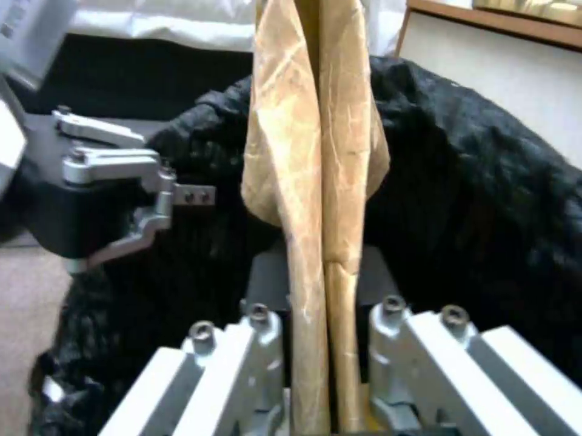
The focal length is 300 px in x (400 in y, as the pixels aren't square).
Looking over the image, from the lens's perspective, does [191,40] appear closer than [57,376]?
No

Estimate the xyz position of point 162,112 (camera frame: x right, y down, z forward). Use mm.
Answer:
(-243, -146, 567)

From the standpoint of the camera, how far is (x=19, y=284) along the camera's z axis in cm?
48.6

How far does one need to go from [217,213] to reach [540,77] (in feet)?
1.48

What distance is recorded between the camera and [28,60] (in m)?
0.13

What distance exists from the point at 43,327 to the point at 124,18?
366 mm

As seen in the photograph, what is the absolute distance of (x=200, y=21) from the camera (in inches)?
18.72

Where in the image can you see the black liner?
[485,211]

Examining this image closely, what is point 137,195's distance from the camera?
15.7cm

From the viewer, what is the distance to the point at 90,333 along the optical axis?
0.526ft

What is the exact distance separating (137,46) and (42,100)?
169 mm

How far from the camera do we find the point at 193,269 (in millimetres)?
204

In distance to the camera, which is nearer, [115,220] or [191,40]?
[115,220]

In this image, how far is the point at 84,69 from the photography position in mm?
478

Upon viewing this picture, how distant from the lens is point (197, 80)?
0.56m

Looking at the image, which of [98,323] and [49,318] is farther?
[49,318]

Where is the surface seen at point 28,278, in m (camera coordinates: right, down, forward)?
(-0.439, 0.081, 0.497)

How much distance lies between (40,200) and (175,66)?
0.45 meters
